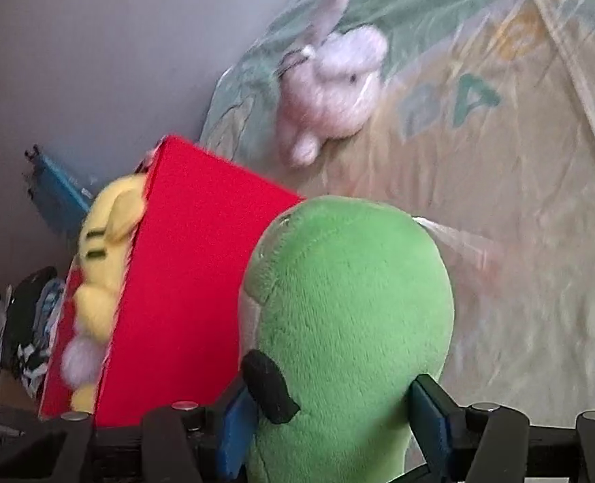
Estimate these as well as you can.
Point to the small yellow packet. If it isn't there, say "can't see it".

can't see it

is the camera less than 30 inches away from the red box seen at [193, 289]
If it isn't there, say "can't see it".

yes

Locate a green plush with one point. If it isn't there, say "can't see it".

[349, 337]

